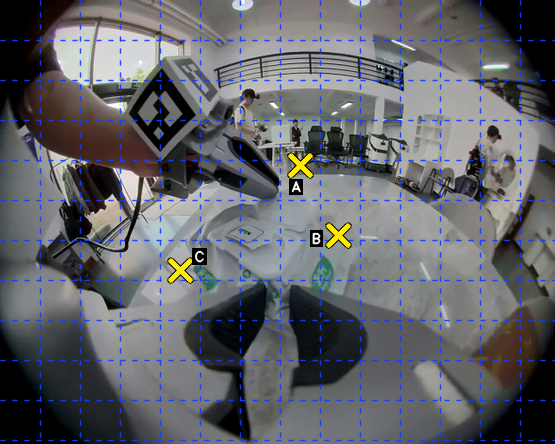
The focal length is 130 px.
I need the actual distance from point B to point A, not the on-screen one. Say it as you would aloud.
fourteen feet
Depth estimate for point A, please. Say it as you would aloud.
thirteen feet
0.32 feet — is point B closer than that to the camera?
no
